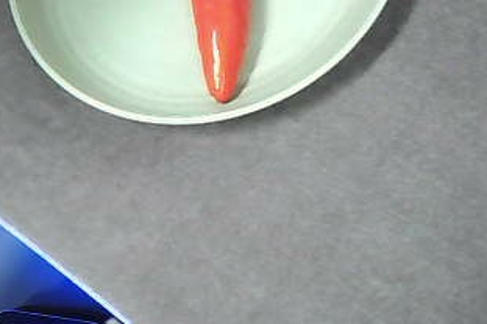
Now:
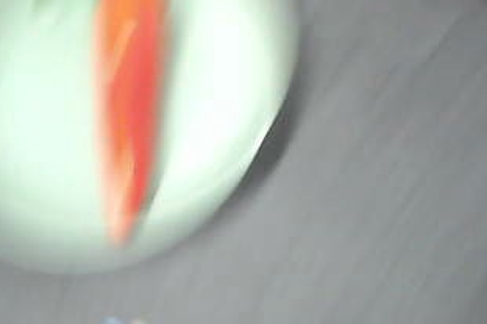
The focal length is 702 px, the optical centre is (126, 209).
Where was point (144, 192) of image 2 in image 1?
[249, 51]
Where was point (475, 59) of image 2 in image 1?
out of view
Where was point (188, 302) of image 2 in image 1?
[294, 176]
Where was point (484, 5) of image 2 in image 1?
out of view
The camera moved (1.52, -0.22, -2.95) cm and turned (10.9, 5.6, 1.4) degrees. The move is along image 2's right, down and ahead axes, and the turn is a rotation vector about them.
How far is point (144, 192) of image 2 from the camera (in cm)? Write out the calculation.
Match in image 1: (249, 51)
Lens distortion: small
With the camera's turn undone = (249, 51) rotated by (-10.9, -5.6, -1.4) degrees = (175, 186)
Disparity in x = 175 - 144 = 31 px
Pixels from centre = 175 - 126 = 49 px
Depth = (focal length * move right - pixels from centre * move ahead) / disparity = (702 * 1.52 - 49 * (-2.95)) / 31 = (1067.04 - (-144.55)) / 31 = 1211.59 / 31 = 39.1 cm
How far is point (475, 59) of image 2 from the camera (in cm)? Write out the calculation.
Match in image 1: out of view, so can't triangulate
Depth by eye ≈ 39.6 cm
